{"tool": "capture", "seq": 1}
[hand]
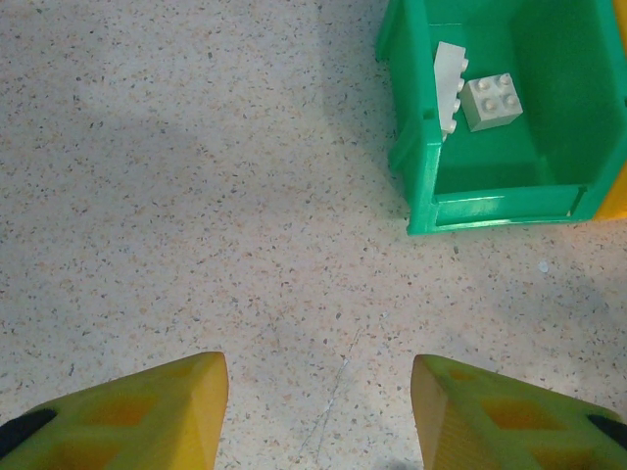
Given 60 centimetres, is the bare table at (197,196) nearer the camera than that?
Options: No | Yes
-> Yes
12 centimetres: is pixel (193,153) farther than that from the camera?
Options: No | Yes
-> Yes
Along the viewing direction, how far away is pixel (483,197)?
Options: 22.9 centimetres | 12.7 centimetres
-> 22.9 centimetres
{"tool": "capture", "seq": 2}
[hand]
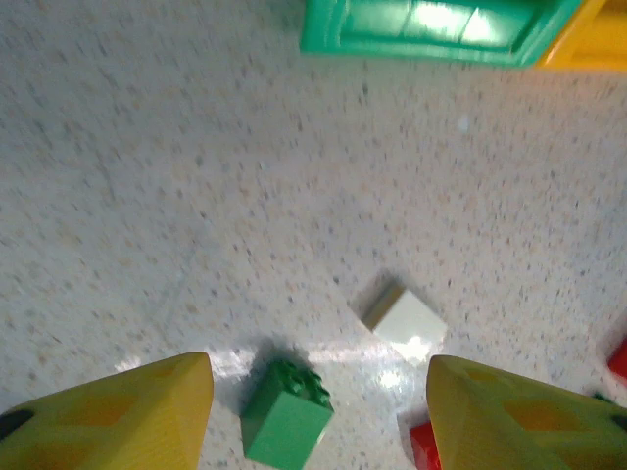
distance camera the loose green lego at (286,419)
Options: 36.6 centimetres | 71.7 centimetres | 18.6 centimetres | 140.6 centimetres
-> 18.6 centimetres
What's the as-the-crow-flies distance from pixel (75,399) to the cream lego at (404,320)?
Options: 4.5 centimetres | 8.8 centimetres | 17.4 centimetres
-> 17.4 centimetres
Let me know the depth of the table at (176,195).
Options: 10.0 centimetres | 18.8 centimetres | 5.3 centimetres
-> 18.8 centimetres
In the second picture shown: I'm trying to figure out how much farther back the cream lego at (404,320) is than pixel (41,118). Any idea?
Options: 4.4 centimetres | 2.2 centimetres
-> 4.4 centimetres
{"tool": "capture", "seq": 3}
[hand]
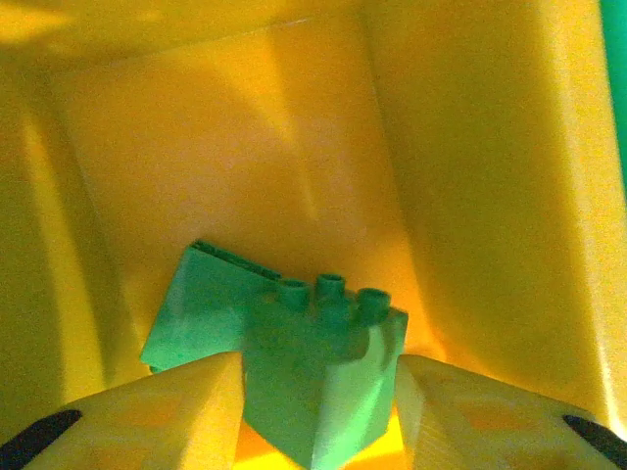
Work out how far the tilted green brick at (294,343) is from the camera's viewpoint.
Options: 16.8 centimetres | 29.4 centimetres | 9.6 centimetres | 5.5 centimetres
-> 9.6 centimetres
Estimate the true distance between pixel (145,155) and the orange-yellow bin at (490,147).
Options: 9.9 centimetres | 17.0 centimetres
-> 9.9 centimetres
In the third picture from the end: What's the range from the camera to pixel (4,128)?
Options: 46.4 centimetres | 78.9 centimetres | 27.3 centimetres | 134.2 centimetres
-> 27.3 centimetres
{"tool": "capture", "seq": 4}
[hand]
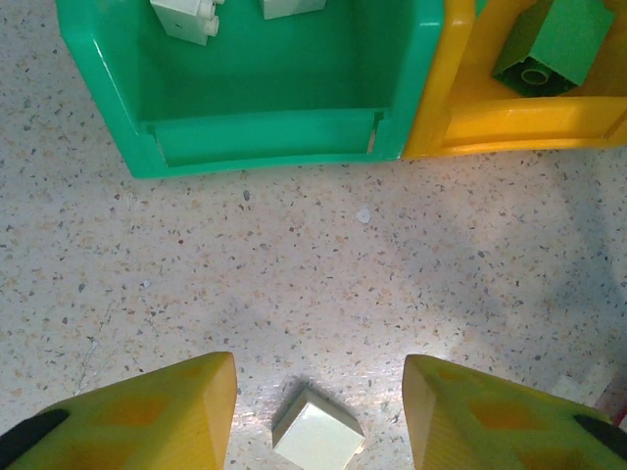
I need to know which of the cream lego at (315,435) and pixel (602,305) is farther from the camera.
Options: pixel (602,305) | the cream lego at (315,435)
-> pixel (602,305)
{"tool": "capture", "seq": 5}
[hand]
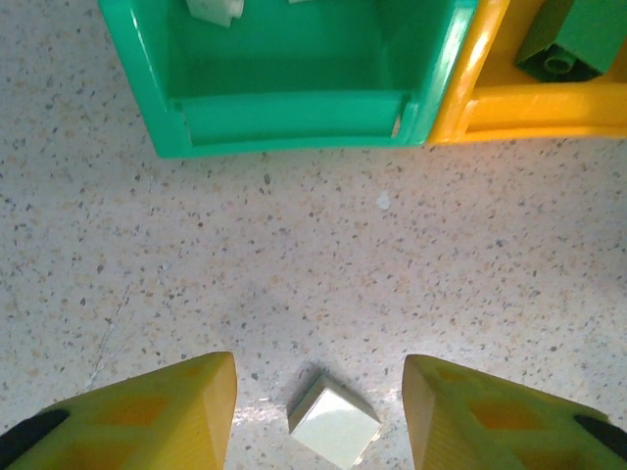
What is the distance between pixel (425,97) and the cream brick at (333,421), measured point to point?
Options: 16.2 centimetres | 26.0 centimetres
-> 16.2 centimetres
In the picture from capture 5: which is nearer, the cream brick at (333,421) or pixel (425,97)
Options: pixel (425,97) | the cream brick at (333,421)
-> pixel (425,97)
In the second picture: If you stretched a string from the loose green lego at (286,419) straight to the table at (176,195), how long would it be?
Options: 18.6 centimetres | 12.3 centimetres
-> 12.3 centimetres
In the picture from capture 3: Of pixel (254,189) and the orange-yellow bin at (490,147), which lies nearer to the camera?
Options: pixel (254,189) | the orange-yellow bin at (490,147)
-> the orange-yellow bin at (490,147)
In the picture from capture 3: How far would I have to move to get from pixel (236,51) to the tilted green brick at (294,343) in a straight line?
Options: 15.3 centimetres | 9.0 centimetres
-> 9.0 centimetres
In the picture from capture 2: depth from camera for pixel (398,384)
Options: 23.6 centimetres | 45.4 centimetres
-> 23.6 centimetres
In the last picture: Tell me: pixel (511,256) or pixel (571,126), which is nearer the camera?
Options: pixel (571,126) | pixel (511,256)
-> pixel (571,126)
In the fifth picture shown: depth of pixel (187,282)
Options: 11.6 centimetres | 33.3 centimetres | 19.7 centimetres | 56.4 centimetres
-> 19.7 centimetres
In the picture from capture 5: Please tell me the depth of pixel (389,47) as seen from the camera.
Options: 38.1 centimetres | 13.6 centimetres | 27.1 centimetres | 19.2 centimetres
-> 19.2 centimetres
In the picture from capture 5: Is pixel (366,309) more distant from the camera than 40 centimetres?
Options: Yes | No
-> No
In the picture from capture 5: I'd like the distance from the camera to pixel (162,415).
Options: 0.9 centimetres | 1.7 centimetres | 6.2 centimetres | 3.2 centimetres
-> 6.2 centimetres
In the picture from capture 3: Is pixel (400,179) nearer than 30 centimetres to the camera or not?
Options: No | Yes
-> Yes
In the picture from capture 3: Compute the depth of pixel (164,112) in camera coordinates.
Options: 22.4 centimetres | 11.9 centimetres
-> 11.9 centimetres
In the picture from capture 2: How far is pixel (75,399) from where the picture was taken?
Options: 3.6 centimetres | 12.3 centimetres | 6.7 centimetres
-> 6.7 centimetres
